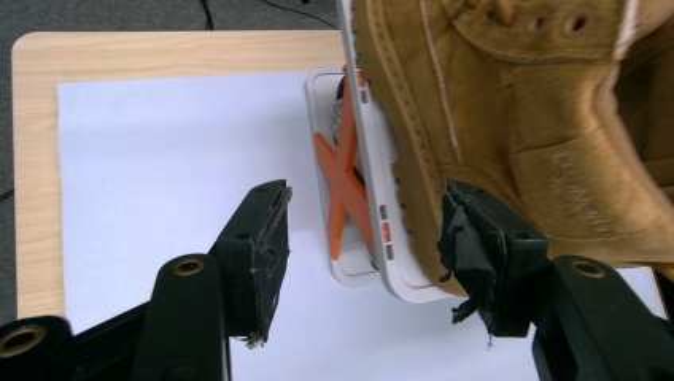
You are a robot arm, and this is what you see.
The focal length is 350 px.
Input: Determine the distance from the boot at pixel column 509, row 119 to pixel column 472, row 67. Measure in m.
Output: 0.038 metres
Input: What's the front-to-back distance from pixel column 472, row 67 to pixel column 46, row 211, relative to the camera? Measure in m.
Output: 0.189 metres
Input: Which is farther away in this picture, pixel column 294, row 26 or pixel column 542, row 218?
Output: pixel column 294, row 26
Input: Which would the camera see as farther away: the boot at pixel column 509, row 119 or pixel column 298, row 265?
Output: pixel column 298, row 265
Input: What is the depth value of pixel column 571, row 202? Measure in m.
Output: 0.118 metres
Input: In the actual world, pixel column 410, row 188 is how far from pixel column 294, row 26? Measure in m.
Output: 1.125 metres
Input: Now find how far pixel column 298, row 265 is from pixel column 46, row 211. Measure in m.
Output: 0.262 metres
